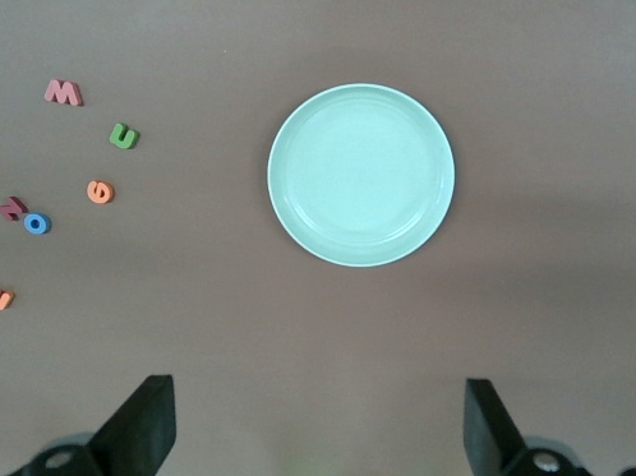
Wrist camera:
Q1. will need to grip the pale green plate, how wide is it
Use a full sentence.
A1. The pale green plate is approximately 20.0 centimetres in width.

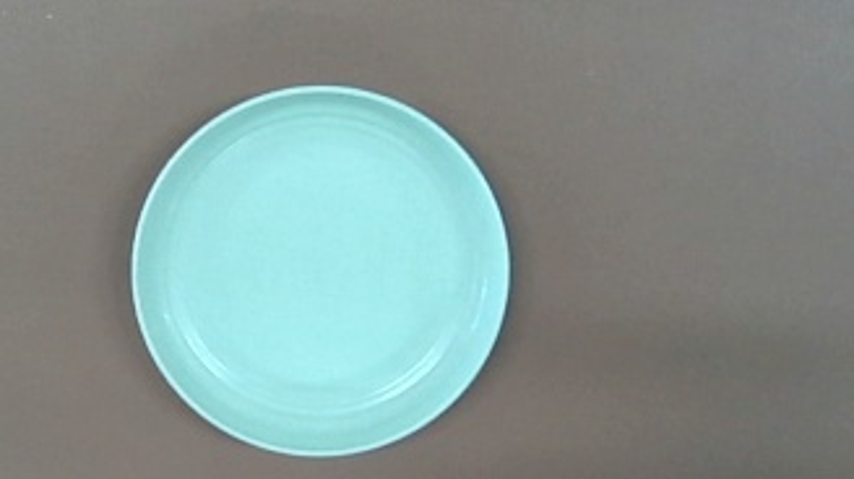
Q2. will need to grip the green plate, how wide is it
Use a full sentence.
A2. The green plate is approximately 20.0 centimetres in width.

